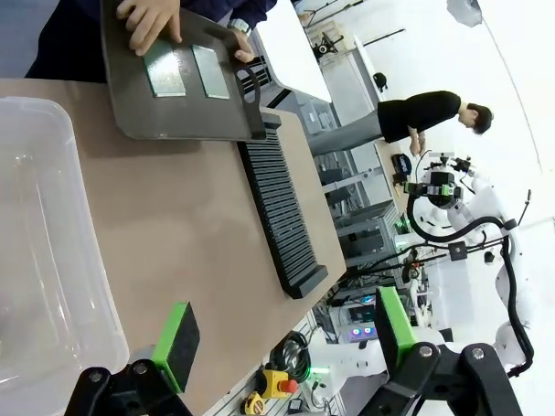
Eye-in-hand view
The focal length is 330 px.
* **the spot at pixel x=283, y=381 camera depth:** 79 centimeters
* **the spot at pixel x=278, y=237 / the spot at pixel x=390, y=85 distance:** 388 centimeters
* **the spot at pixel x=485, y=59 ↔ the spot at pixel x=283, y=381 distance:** 431 centimeters
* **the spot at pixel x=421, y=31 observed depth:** 362 centimeters
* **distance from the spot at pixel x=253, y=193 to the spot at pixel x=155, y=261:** 34 centimeters
